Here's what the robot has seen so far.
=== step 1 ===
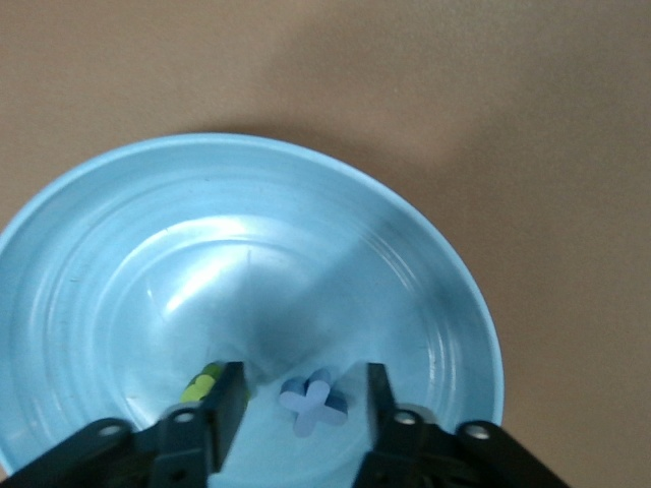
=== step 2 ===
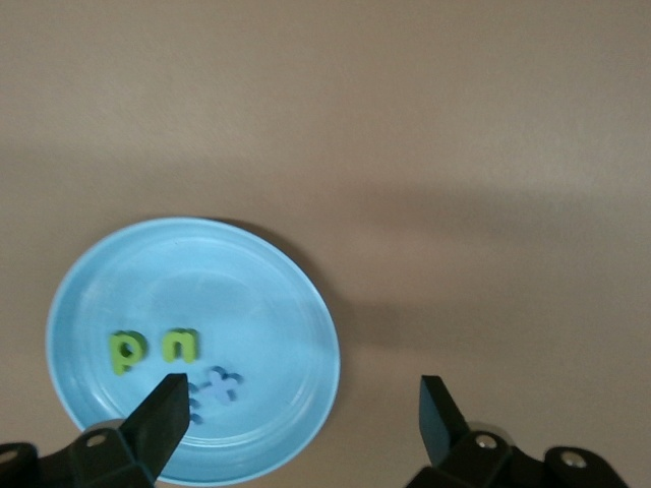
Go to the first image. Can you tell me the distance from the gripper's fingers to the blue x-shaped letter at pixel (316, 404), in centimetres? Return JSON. {"answer_cm": 0.6}
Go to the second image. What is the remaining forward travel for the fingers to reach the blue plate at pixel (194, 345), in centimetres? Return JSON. {"answer_cm": 11.7}
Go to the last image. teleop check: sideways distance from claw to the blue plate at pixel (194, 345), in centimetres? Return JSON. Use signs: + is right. {"right_cm": -8.6}
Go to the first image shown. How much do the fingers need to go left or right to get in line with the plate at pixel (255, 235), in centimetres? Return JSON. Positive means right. {"right_cm": -1.8}
